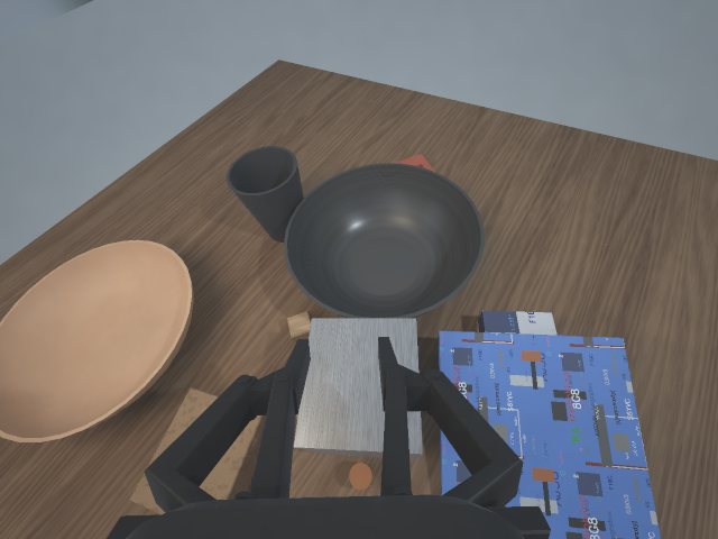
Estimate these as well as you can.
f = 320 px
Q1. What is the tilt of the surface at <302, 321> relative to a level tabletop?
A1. ~0 deg.

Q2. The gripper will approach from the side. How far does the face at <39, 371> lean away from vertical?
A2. ~54 deg.

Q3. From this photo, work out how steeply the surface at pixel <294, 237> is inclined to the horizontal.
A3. ~70 deg.

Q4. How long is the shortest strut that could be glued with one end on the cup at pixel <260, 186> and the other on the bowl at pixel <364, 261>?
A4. ~0.010 m.

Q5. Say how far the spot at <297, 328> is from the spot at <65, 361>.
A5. ~0.235 m.

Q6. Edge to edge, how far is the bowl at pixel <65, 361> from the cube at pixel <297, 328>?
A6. ~0.083 m.

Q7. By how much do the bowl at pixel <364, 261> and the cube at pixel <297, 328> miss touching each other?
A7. ~0.019 m.

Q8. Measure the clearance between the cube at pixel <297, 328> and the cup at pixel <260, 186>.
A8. ~0.100 m.

